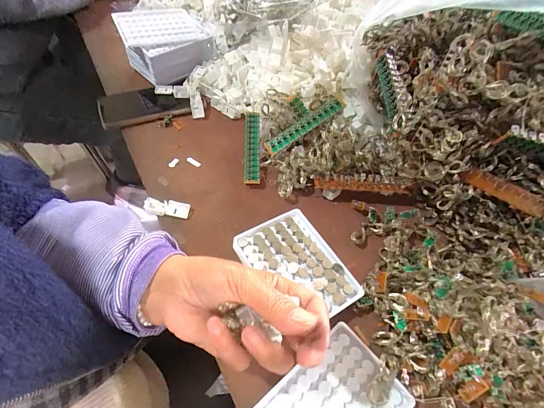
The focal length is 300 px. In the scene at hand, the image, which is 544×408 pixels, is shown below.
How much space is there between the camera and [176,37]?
0.528 meters

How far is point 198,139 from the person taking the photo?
0.476 metres

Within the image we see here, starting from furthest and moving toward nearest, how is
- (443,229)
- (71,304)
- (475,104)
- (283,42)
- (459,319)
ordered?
(283,42) > (443,229) > (475,104) > (459,319) > (71,304)

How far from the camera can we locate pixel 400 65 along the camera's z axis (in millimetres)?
441

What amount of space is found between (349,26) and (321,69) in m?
0.116

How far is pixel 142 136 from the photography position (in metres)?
0.474

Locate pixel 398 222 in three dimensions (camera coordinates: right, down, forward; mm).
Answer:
(162, 24, 381)

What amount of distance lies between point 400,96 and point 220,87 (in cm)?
30.6

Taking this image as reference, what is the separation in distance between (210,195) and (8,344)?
0.854ft

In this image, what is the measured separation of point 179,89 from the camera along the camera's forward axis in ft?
1.680

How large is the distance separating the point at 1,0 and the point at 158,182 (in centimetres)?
51.2

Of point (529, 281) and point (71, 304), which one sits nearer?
point (71, 304)

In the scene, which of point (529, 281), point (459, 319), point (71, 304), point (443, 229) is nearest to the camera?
point (71, 304)

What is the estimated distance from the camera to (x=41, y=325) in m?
0.198

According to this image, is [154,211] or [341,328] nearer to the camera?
[341,328]

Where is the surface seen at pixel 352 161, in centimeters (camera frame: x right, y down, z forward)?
(12.4, -6.5, 45.6)

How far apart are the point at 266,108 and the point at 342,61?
6.39 inches

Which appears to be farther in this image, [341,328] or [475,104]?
[475,104]

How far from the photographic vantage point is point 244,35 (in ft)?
1.809

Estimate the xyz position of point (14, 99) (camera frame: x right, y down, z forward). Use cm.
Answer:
(-62.5, -25.4, 71.7)

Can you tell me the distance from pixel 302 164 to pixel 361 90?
0.610 feet

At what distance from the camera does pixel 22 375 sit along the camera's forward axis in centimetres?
18.3

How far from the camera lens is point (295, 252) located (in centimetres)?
34.2
